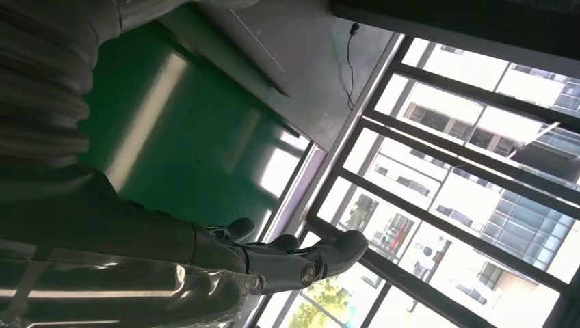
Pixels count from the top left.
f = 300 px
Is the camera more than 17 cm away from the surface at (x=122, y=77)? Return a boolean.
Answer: true
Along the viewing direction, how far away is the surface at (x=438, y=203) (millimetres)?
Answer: The depth of the surface at (x=438, y=203) is 2098 mm.
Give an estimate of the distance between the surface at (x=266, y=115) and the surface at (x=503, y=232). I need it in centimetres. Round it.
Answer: The direct distance between the surface at (x=266, y=115) and the surface at (x=503, y=232) works out to 206 cm.
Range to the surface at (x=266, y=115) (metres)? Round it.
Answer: From the viewpoint of this photo, the surface at (x=266, y=115) is 0.53 m away.
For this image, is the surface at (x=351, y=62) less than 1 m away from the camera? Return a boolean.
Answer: true
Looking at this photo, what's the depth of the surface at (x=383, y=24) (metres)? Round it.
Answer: In this image, the depth of the surface at (x=383, y=24) is roughly 0.39 m.
